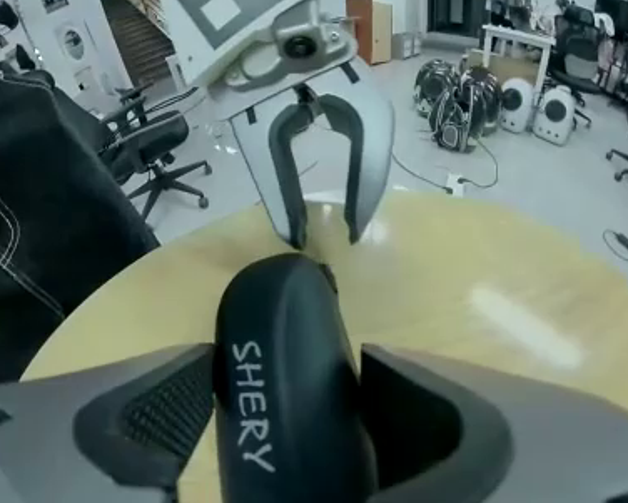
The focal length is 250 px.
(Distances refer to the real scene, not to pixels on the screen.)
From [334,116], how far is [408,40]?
177.83 inches

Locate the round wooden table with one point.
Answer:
(538, 298)

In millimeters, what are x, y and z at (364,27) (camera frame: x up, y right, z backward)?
(2885, 757, -2549)

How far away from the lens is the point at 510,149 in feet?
4.916

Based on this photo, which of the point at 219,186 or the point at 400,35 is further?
the point at 400,35

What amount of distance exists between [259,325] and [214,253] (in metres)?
0.116

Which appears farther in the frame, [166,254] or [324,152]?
[324,152]

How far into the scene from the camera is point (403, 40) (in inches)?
116.70

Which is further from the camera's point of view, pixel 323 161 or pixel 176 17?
pixel 323 161

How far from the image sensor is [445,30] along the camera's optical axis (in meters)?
3.762

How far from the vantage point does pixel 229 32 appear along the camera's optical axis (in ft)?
0.315

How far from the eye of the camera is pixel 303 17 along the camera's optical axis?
0.305ft

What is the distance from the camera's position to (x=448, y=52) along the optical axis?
131.06 inches

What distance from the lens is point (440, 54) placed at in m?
3.265

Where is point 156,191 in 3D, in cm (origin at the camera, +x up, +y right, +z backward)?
(37.8, -103.3, -142.8)

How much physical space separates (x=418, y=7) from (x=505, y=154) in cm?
422.0

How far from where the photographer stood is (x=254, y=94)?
133 mm

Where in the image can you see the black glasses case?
(281, 468)

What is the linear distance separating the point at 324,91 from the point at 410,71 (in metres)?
3.614
